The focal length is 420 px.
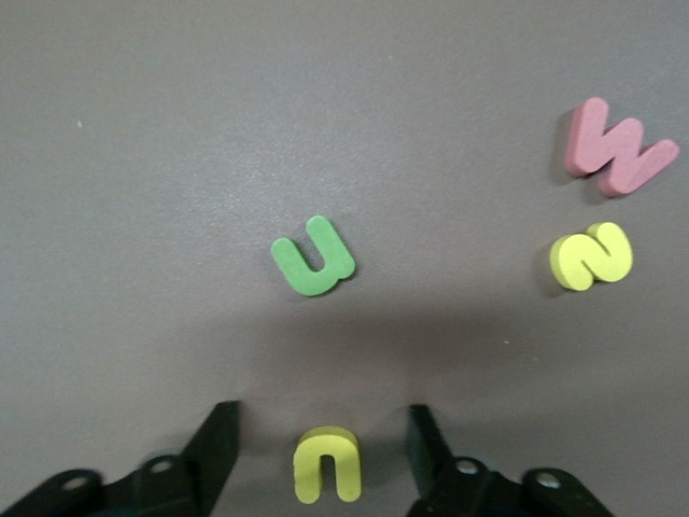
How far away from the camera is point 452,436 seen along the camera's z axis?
0.494 feet

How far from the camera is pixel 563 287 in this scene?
0.149m

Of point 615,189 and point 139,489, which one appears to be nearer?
point 139,489

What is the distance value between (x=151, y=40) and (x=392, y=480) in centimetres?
18.3

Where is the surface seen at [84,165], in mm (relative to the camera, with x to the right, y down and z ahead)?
(-97, -36, 152)

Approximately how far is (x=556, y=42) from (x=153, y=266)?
16.6 centimetres

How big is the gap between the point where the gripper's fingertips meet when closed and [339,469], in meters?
0.023

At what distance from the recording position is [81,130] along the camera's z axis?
0.499ft

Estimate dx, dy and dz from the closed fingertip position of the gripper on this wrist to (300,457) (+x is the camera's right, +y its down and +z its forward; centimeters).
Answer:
(-0.6, 0.6, -1.9)

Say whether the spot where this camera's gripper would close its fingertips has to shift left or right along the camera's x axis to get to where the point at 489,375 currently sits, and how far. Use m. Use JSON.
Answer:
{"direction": "right", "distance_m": 0.061}

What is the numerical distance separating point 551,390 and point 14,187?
210 millimetres

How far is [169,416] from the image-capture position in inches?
6.02

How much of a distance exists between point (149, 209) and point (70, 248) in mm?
33

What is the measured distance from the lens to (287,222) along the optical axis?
15.1cm

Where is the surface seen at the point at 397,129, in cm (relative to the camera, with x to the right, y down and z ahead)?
(1.8, -4.8, 14.9)

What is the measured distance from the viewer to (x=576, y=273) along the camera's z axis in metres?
0.142

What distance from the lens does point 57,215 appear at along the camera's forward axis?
0.153 m

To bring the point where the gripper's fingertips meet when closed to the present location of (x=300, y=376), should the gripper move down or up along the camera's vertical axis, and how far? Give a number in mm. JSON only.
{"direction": "up", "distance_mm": 21}

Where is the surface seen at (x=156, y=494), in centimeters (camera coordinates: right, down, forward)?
(-4.5, 5.5, 9.8)

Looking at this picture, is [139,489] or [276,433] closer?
[139,489]

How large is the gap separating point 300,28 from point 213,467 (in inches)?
6.03

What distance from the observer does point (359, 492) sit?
5.72 inches

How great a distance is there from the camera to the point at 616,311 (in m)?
0.149

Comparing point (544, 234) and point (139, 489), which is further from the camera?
point (544, 234)

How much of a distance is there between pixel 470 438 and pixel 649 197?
10.8 centimetres
